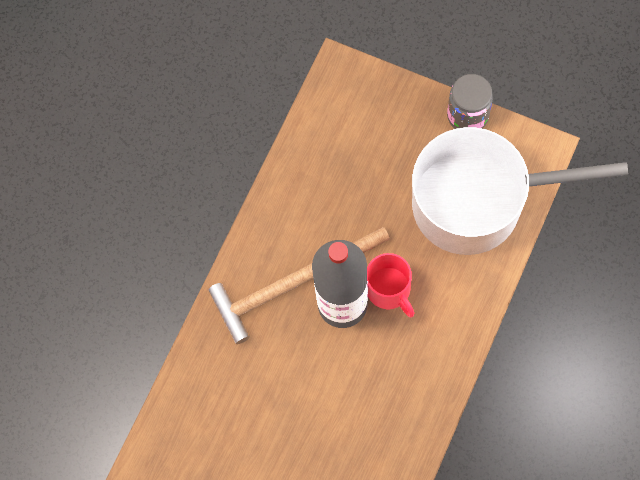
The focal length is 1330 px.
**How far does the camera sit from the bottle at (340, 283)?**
2.09 meters

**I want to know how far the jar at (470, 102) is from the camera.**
2.33 meters

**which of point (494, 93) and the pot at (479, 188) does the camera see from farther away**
point (494, 93)

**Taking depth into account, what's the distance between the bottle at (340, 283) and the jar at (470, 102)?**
0.46 meters

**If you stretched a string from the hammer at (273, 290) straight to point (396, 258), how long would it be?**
0.22 meters

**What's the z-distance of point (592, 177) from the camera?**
2.26 meters

